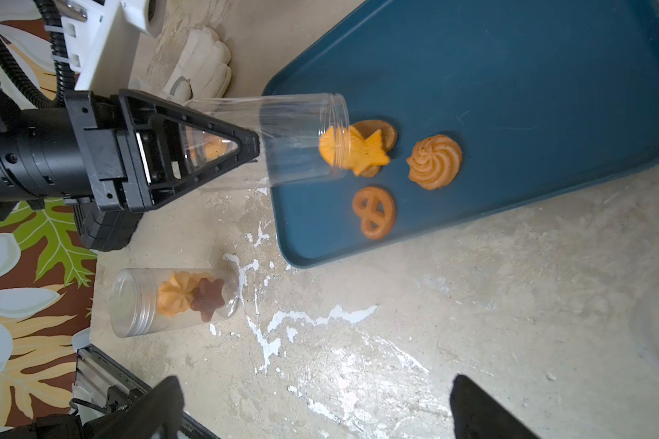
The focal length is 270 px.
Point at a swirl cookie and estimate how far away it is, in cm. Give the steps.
Location: (435, 160)
Endpoints: (413, 148), (456, 175)
Span in pixels = sqrt((456 - 413)**2 + (175 - 148)**2) = 51 px
True span ~ 3.9 cm
Distance from the camera = focal length * true span / span in pixels = 270 * 3.9 / 51 = 20.6 cm
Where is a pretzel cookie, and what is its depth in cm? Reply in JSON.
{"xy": [374, 210], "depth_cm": 25.0}
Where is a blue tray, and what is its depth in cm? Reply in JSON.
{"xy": [514, 81], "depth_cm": 20.0}
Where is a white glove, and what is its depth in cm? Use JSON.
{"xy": [201, 64], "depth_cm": 41.8}
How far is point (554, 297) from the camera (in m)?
0.182
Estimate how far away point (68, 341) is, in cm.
63.5
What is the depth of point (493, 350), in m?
0.199
